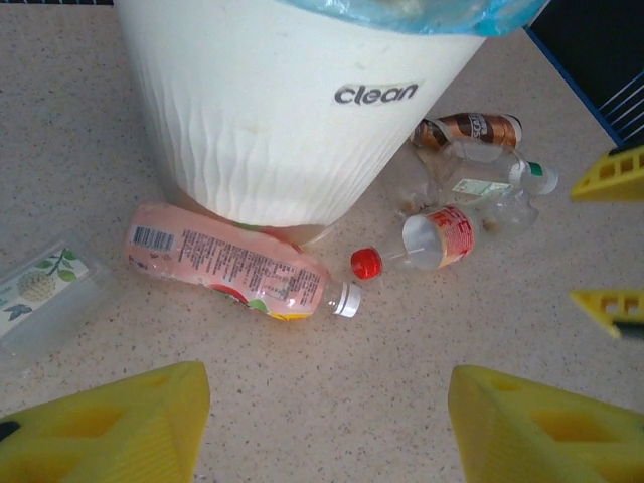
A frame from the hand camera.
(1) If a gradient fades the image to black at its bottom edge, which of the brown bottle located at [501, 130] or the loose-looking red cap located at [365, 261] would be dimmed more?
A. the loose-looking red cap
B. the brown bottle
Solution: A.
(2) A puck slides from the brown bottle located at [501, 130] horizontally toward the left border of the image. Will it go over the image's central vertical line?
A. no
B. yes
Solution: B.
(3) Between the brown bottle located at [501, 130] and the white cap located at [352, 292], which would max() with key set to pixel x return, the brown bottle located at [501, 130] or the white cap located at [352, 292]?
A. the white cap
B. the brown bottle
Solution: B.
